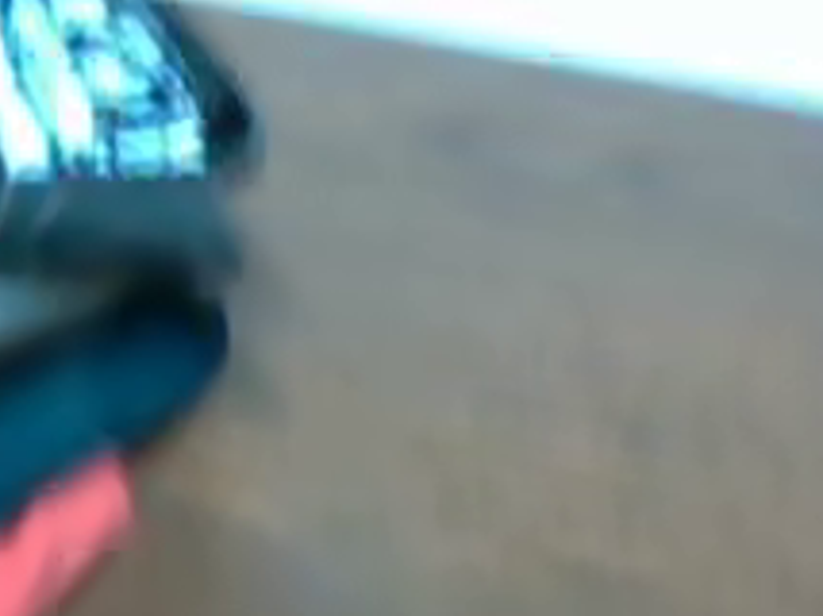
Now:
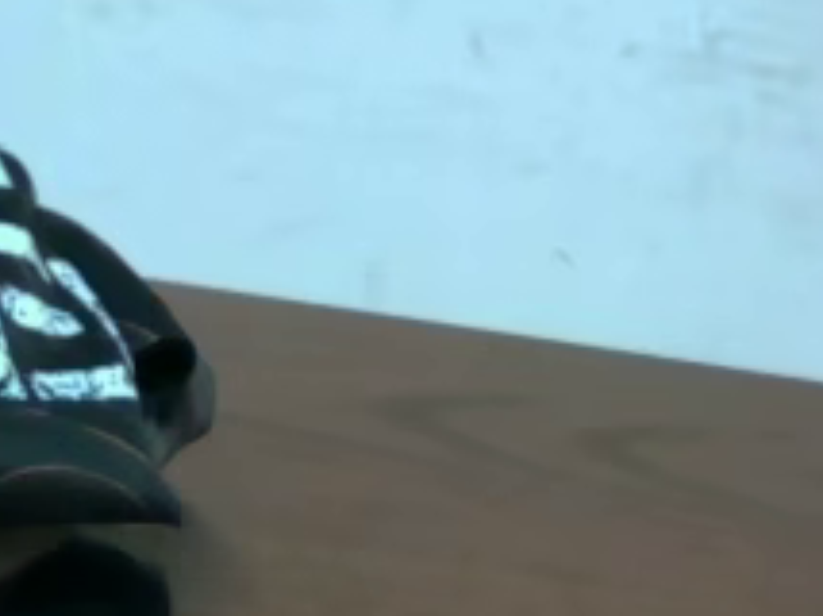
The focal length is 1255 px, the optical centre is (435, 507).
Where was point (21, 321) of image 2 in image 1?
[100, 83]
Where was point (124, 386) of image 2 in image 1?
[194, 147]
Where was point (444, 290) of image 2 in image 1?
[477, 4]
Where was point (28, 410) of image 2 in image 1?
[115, 173]
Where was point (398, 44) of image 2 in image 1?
out of view
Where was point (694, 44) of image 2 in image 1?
out of view
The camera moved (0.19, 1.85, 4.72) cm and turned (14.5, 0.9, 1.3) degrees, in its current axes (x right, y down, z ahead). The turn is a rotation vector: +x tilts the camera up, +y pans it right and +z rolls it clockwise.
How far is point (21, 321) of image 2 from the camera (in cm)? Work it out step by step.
Match in image 1: (100, 83)
Lens distortion: small
Corrected for the turn = (100, 83) rotated by (-14.5, -0.9, -1.3) degrees = (90, 422)
Parallax in y = 422 - 321 = 101 px
Pixels from centre = 422 - 507 = -85 px
Depth = (focal length * move down - pixels from centre * move ahead) / parallax = (1255 * 1.85 - (-85) * 4.72) / 101 = (2321.75 - (-401.2)) / 101 = 2722.95 / 101 = 27.0 cm
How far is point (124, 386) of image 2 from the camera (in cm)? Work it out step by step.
Match in image 1: (194, 147)
Lens distortion: small
Corrected for the turn = (194, 147) rotated by (-14.5, -0.9, -1.3) degrees = (179, 479)
Parallax in y = 479 - 386 = 93 px
Pixels from centre = 479 - 507 = -28 px
Depth = (focal length * move down - pixels from centre * move ahead) / parallax = (1255 * 1.85 - (-28) * 4.72) / 93 = (2321.75 - (-132.16)) / 93 = 2453.91 / 93 = 26.4 cm
